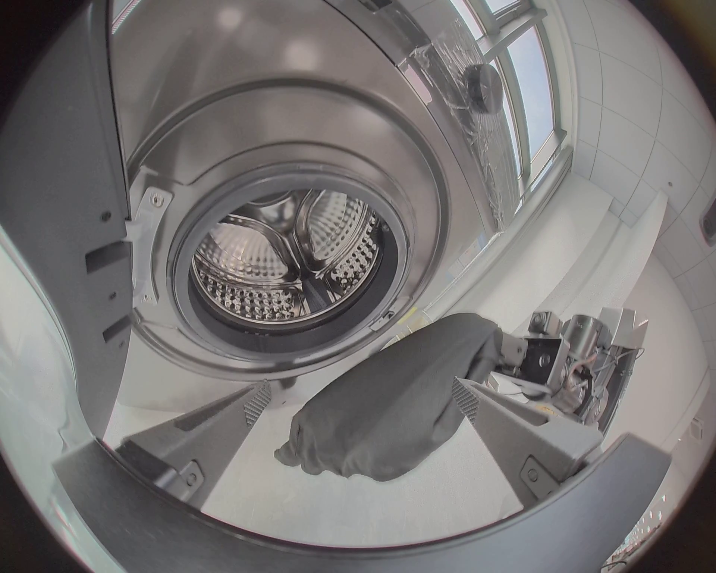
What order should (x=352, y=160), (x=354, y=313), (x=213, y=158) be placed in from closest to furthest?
(x=213, y=158)
(x=352, y=160)
(x=354, y=313)

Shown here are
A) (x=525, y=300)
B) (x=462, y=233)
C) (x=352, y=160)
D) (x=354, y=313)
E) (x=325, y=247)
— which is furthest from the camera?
(x=525, y=300)

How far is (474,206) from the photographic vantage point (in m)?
0.260

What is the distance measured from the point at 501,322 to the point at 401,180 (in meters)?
2.367

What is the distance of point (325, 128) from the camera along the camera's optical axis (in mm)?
130

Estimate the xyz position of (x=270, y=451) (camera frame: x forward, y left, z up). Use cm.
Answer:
(40.1, 23.9, -45.3)

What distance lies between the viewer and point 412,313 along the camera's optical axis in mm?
422

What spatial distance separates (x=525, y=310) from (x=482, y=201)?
7.486 feet

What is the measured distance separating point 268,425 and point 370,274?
1.710 ft

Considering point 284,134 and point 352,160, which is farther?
point 352,160

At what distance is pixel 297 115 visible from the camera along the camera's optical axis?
0.114 meters

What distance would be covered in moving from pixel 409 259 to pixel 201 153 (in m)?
0.278

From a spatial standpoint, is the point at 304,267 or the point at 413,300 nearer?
the point at 413,300

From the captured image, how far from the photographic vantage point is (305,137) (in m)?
0.130

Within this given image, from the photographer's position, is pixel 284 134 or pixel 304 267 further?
pixel 304 267

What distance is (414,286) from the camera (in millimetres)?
354

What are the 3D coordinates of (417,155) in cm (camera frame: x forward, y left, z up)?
(17.6, -6.4, 13.8)

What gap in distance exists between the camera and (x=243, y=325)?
1.015 feet

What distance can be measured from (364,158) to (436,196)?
114mm

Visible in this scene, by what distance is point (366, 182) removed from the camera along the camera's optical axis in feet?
0.577

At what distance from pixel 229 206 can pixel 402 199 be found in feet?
0.593

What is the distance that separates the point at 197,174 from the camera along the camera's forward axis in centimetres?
11.0

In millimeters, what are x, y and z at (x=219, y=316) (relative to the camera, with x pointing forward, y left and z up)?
(272, 223, -50)
